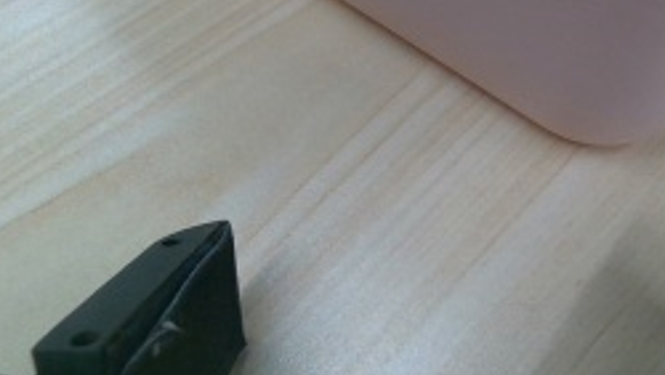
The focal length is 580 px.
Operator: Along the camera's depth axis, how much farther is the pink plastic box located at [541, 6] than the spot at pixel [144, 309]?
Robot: 1.8 inches, approximately.
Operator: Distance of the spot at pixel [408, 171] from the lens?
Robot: Maybe 5.9 inches.
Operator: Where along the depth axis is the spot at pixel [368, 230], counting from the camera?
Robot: 5.6 inches.
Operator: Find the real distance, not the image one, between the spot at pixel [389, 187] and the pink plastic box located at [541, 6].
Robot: ~2.2 inches
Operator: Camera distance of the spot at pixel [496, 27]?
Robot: Roughly 5.3 inches from the viewpoint.
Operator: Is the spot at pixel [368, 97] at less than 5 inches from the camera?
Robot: No.
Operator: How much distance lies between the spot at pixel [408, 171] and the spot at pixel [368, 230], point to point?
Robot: Estimated: 0.8 inches.
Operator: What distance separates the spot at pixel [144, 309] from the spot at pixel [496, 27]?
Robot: Close to 4.0 inches.
